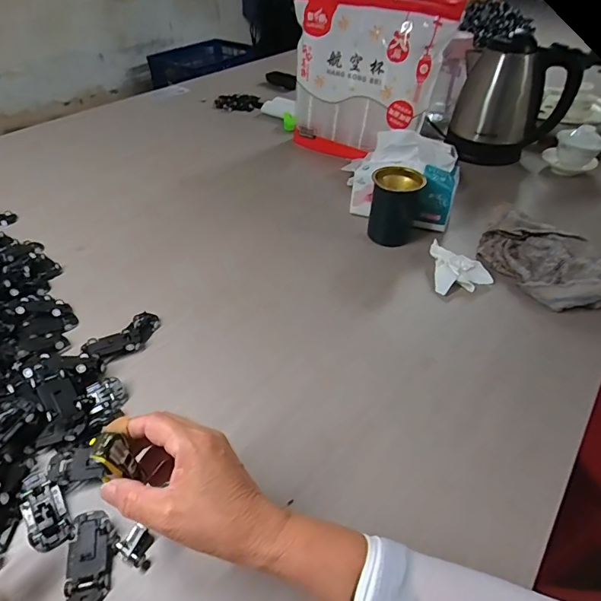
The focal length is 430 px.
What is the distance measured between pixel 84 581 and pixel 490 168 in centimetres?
88.8

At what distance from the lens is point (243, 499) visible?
292 millimetres

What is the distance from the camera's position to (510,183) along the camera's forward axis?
82.1 centimetres

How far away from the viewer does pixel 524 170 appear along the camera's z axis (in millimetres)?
857

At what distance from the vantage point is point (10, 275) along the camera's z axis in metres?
0.557

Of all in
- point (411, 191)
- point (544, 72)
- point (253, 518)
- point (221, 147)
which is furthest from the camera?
point (221, 147)

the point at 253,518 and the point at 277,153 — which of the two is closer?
the point at 253,518

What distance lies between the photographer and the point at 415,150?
65.1 cm

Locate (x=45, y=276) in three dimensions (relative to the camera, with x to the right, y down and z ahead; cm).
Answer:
(-35.9, -3.4, 60.1)

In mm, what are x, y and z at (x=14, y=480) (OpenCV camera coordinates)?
(-255, 161, 381)

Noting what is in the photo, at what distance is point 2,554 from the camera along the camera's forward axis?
34.8 cm

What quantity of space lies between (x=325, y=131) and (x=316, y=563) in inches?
32.45

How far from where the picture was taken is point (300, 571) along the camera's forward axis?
0.912 feet

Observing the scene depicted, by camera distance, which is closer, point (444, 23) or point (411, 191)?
point (411, 191)

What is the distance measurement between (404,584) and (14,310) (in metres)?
0.505

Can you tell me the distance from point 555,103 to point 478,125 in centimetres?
17.0

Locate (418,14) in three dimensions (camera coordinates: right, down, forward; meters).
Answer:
(0.197, -0.481, 0.717)

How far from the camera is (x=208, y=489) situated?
0.287m

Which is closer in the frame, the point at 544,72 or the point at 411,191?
the point at 411,191

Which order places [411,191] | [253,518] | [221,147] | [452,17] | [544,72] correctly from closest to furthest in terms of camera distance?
[253,518] < [411,191] < [452,17] < [544,72] < [221,147]

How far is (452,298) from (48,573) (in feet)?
1.718

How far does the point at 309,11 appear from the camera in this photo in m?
0.808

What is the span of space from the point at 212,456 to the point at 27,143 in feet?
3.274
